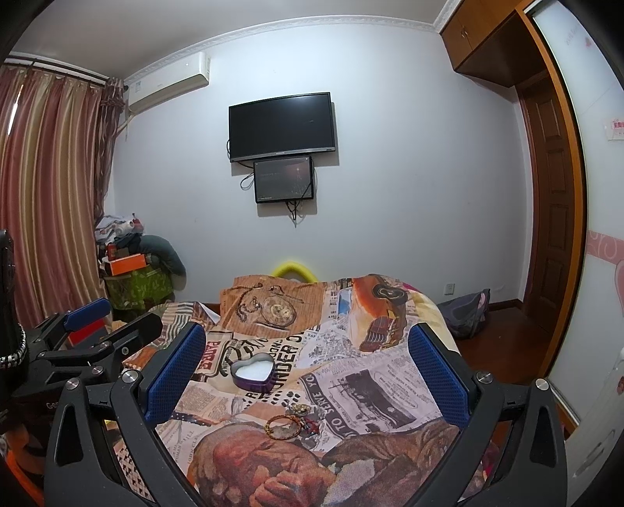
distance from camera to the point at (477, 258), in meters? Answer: approx. 1.6 metres
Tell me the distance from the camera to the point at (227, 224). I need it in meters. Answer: approx. 1.7 metres
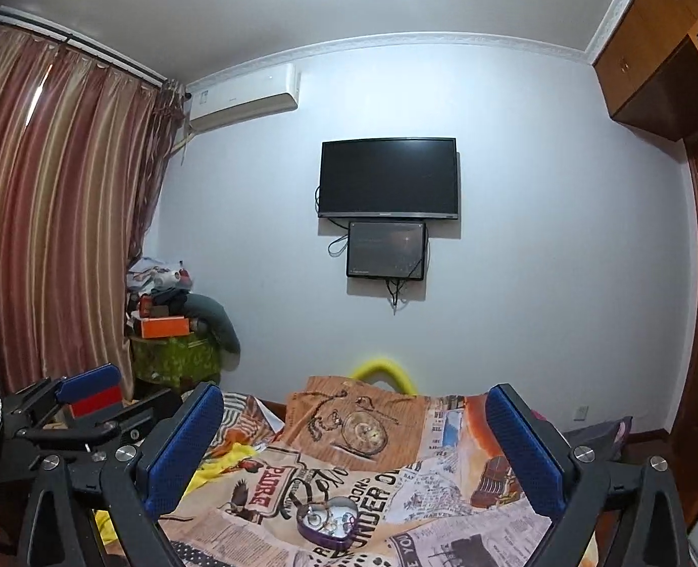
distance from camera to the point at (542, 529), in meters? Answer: approx. 0.3 metres
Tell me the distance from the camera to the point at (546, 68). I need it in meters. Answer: approx. 1.3 metres
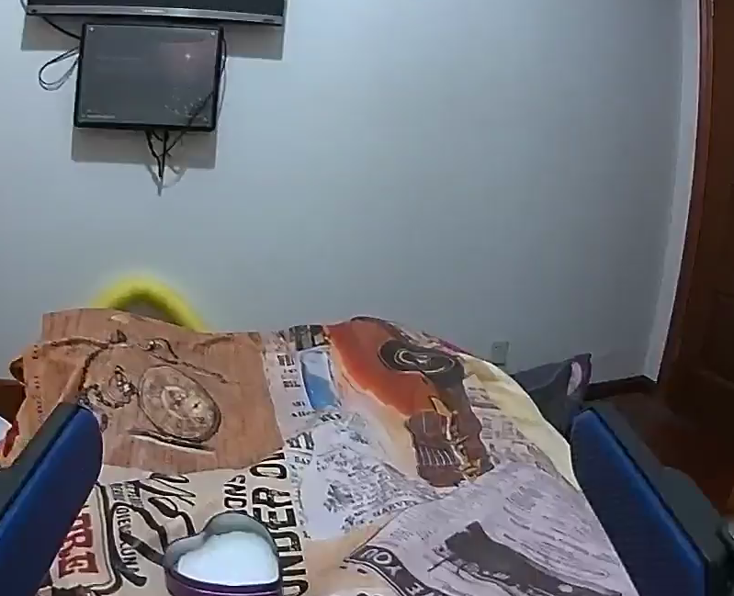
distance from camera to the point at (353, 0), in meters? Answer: approx. 1.5 metres
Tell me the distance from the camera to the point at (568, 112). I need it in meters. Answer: approx. 1.9 metres
